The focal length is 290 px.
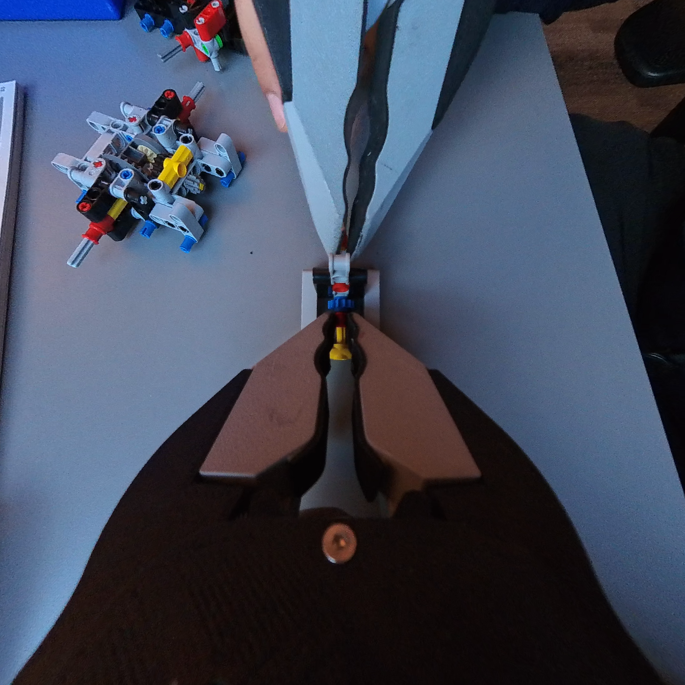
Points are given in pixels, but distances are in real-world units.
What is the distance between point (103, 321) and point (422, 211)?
0.627ft

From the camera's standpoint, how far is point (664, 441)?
0.471 feet

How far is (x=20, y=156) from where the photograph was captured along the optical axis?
178 millimetres

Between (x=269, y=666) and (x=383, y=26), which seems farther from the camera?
(x=383, y=26)

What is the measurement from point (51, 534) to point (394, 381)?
0.574 feet

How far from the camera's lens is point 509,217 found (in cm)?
17.2

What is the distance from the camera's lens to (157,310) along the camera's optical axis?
0.519 feet

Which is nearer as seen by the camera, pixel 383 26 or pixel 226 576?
pixel 226 576

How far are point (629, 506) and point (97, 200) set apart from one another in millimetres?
298

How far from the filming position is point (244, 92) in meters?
0.192

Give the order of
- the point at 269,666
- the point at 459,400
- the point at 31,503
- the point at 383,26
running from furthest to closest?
the point at 31,503
the point at 383,26
the point at 459,400
the point at 269,666

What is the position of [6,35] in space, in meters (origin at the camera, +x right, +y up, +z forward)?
(-0.235, 0.215, 0.201)

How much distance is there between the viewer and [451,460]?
0.221 ft

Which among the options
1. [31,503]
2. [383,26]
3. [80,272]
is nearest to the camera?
[383,26]

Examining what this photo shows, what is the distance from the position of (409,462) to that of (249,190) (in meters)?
0.177

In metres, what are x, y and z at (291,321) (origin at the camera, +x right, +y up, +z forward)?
(-0.028, 0.011, 0.157)

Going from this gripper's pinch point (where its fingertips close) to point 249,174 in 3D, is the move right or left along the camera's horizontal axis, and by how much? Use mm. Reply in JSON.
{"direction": "left", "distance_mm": 57}

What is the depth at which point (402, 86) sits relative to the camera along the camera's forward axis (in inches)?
4.33

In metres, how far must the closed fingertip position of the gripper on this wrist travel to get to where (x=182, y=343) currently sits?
0.087

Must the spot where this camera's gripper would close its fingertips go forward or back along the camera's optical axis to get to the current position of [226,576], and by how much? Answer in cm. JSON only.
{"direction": "back", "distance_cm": 10.6}

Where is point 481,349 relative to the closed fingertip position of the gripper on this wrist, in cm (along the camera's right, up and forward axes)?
(7.5, -1.9, 0.2)

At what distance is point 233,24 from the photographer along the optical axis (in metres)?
0.186

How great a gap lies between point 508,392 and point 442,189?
0.411 ft

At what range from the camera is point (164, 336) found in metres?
0.155

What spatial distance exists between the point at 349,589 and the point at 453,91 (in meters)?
0.162

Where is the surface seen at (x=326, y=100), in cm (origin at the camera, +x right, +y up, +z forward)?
(-0.6, 8.9, 10.6)

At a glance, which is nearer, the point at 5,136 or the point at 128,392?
the point at 128,392
